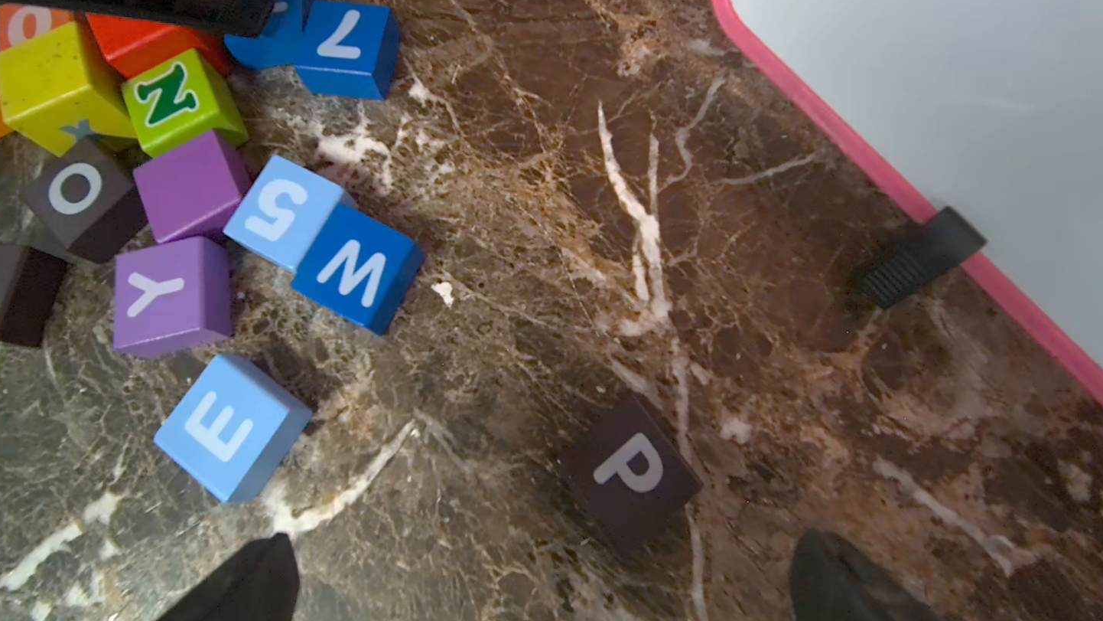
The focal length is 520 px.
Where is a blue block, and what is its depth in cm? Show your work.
Location: (228, 434)
Opposite edges: (186, 393), (278, 464)
Span in pixels = √((278 − 186)² + (464 − 393)²) = 116 px
True span ≈ 3.3 cm
Depth = focal length × true span / span in pixels = 520 × 3.3 / 116 = 14.8 cm
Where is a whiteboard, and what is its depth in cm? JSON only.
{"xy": [1033, 54], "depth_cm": 12.3}
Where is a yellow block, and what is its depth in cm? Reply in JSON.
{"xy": [60, 83], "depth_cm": 17.0}
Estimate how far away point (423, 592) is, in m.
0.149
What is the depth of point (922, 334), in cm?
16.4
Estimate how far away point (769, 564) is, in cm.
14.7
